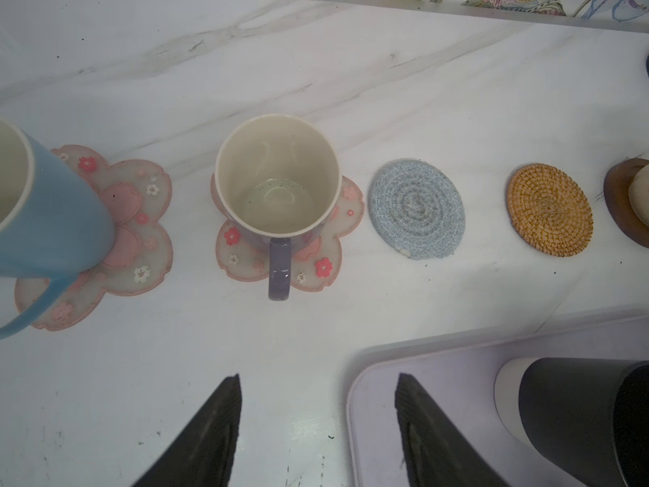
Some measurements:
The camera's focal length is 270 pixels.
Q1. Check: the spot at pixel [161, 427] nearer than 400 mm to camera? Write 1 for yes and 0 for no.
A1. 1

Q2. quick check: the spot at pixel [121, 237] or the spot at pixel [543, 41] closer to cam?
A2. the spot at pixel [121, 237]

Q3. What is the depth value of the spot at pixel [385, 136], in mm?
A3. 315 mm

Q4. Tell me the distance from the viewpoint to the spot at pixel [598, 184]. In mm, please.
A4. 348 mm

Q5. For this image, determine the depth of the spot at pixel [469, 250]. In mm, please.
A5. 296 mm

